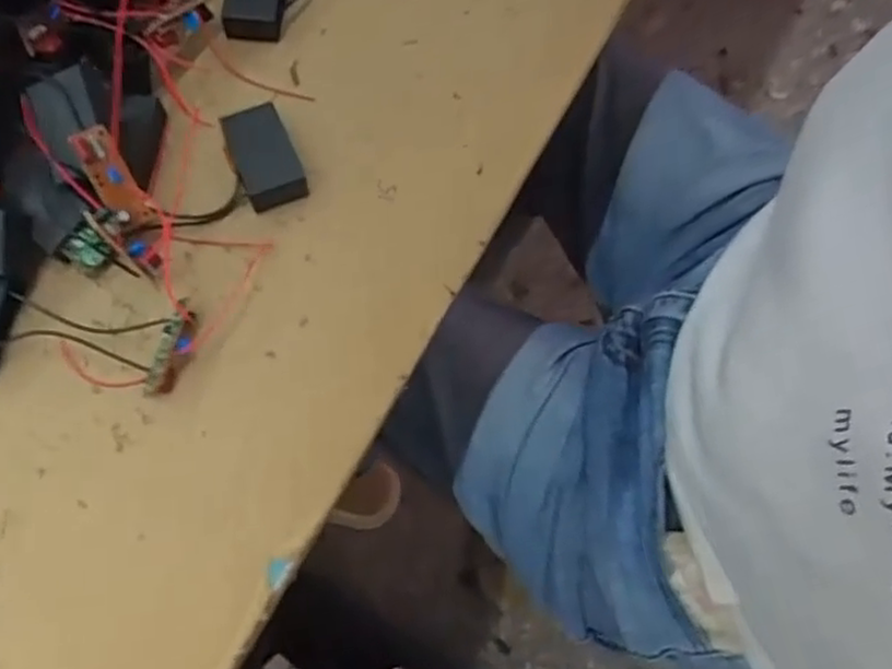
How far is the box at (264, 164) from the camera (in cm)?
38.1
